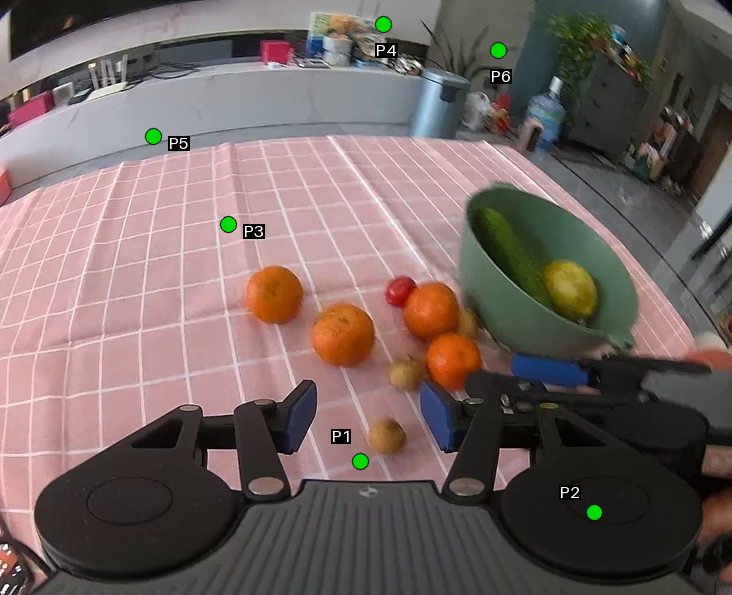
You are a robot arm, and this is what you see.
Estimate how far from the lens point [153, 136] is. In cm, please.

122.8

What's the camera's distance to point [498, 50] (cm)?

173.2

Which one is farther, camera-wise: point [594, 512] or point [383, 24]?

point [383, 24]

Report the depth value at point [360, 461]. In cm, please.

20.7

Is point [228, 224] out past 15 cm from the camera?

Yep.

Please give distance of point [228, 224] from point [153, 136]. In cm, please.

143.2

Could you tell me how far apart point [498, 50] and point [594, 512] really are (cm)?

260.5

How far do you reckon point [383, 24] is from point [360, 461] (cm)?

207.3

